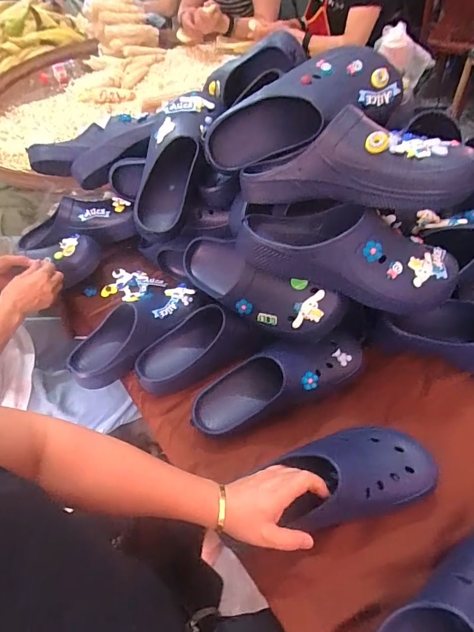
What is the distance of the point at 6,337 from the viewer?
651 millimetres

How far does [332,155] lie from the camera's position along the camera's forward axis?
47.0cm

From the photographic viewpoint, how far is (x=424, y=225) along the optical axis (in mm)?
635

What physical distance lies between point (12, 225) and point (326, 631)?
2039mm

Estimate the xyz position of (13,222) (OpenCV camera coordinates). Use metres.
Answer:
(-1.079, -0.454, 1.853)

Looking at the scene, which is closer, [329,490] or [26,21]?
[329,490]

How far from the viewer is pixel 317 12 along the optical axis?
130.0 cm

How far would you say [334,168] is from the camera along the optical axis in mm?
476

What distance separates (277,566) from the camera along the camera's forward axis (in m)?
0.47

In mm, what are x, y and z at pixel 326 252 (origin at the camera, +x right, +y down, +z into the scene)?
(114, -80, 487)

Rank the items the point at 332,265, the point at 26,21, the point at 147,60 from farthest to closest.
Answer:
the point at 26,21 → the point at 147,60 → the point at 332,265

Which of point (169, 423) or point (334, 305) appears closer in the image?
point (334, 305)

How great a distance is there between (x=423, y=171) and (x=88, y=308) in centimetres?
65.9

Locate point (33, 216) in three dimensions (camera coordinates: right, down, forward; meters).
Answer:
(-0.946, -0.465, 1.786)

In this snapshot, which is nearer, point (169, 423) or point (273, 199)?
point (273, 199)

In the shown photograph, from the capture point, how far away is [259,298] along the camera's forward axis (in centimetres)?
57.8

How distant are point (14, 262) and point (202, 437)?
50.9 cm

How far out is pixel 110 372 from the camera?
0.65 m

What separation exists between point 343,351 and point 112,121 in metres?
0.69

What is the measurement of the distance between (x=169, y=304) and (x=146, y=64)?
1.36 meters

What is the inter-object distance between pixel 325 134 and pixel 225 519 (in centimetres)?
47.3

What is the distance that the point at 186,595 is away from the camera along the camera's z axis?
45.8cm

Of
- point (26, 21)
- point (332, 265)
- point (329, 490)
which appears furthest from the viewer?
point (26, 21)
